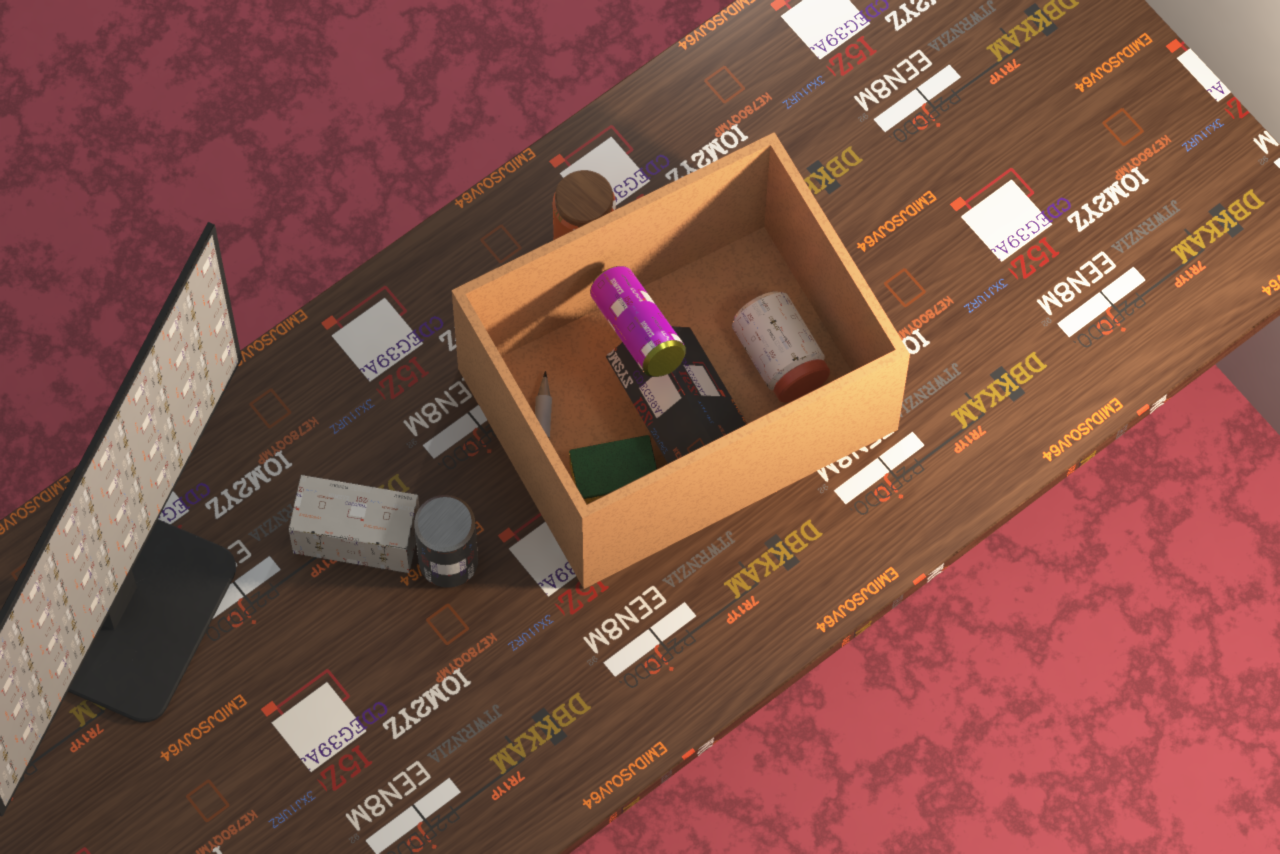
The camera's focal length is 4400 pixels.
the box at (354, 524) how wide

9 centimetres

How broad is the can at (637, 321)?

5 centimetres

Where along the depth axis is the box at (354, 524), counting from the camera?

482 centimetres

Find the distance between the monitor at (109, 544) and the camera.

464 centimetres

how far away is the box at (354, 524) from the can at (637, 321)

38 centimetres

